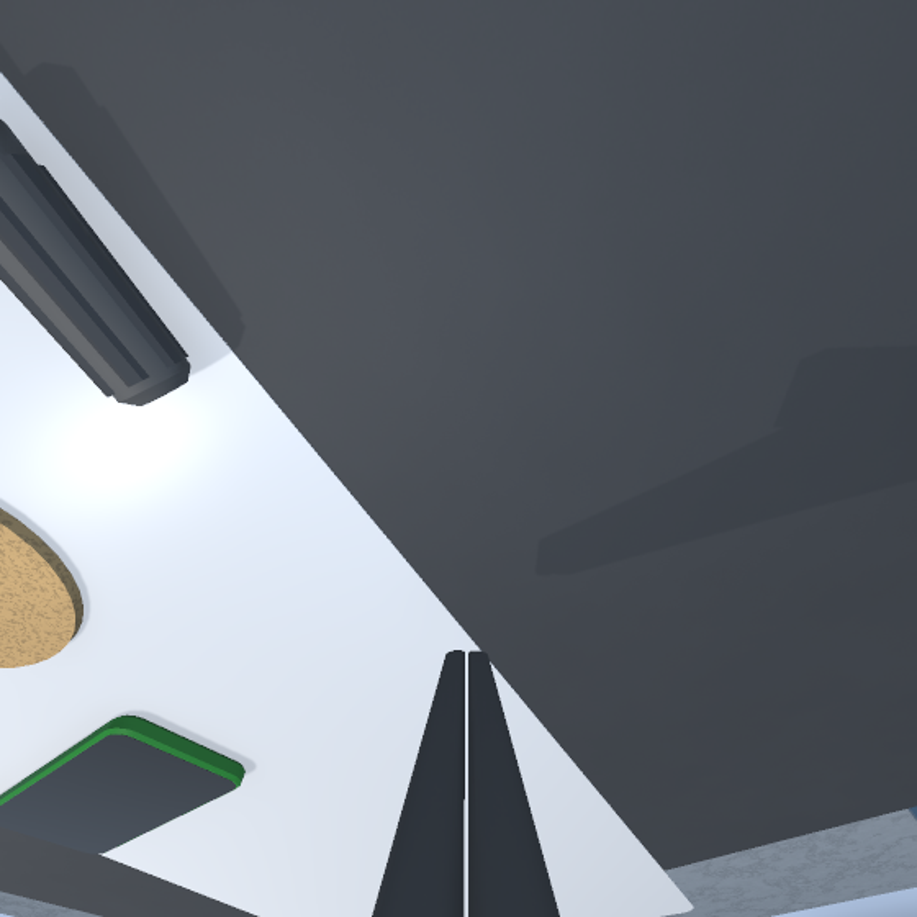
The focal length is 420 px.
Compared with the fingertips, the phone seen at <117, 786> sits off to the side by 0.177m left.
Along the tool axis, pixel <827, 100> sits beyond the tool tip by 0.032m.
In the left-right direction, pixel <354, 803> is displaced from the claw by 0.064m left.
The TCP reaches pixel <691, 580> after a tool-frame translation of 0.083m right, 0.003m up and 0.033m forward.
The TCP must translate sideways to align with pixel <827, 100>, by 0.072m right.
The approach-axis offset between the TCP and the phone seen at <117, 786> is 0.018m.
